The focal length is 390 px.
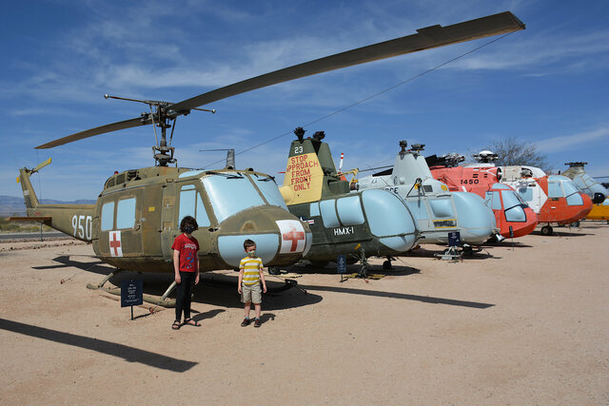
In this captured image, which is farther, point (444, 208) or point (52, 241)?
point (52, 241)

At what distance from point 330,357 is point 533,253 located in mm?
11915

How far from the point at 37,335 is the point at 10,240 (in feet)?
76.0

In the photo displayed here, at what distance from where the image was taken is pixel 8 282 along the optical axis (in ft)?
28.7

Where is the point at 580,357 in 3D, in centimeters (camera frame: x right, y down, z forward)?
(293, 164, 417)

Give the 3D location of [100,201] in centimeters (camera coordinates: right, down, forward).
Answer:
(-426, -4, 820)

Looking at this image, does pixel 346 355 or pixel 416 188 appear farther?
pixel 416 188

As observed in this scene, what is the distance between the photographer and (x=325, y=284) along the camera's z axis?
8.78 metres

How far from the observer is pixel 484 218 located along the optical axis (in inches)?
501

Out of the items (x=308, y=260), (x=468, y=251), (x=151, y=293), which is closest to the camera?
(x=151, y=293)

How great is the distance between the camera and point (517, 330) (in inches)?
202

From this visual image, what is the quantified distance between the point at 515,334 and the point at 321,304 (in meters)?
2.95

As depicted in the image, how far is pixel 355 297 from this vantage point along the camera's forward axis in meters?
7.26

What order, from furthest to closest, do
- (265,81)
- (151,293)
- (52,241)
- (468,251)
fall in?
(52,241)
(468,251)
(151,293)
(265,81)

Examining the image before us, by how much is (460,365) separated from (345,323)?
1.83m

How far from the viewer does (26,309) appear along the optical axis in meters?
6.52

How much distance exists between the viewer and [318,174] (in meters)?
10.8

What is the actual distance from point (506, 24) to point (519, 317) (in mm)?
4217

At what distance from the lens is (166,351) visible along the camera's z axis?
4.56 metres

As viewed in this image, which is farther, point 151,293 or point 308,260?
point 308,260

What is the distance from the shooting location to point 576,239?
1859 cm

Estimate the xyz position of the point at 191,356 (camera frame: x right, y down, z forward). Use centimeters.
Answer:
(-126, 172, 440)

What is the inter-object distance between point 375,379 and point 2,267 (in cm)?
1171
